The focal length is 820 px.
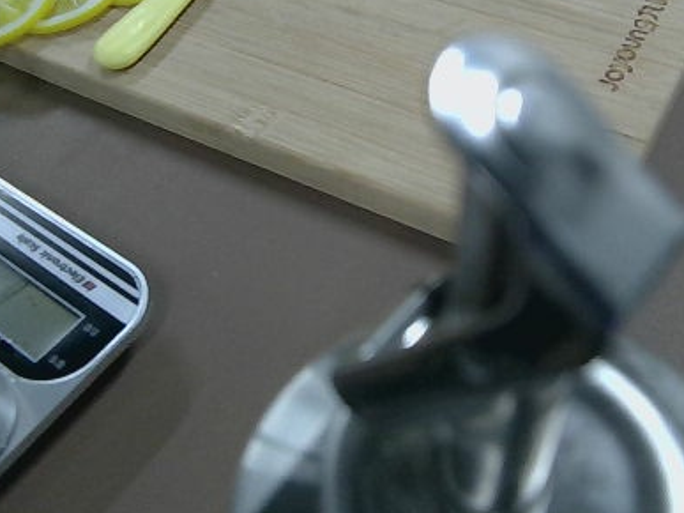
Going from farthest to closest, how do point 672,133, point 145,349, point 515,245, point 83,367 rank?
1. point 672,133
2. point 145,349
3. point 83,367
4. point 515,245

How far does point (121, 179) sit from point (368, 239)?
10.9 cm

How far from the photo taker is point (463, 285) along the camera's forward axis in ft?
0.490

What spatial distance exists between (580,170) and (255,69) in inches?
9.24

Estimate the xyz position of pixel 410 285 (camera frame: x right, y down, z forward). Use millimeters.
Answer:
(25, 10, 294)

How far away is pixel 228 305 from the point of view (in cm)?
29.8

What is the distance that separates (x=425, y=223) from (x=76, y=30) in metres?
0.191

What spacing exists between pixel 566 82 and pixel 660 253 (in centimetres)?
20.3

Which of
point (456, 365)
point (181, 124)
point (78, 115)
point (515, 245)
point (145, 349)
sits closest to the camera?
point (515, 245)

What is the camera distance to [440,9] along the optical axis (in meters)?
0.356

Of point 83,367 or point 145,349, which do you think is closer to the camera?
point 83,367

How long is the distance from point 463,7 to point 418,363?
0.235 meters

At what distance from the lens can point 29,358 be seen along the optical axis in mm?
269

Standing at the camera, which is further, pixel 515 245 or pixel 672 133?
pixel 672 133

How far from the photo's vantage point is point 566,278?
0.131 metres

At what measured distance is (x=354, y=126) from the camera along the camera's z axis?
0.321 metres

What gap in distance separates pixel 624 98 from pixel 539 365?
0.203m

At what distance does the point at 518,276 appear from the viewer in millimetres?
136

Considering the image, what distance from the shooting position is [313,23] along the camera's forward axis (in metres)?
0.359

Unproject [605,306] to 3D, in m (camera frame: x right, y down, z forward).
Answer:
(0.043, 0.008, 0.131)

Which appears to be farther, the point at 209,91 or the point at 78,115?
the point at 78,115

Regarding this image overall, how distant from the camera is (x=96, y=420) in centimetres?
27.7

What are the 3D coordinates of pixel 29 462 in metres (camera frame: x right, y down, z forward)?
(-0.100, 0.066, 0.271)
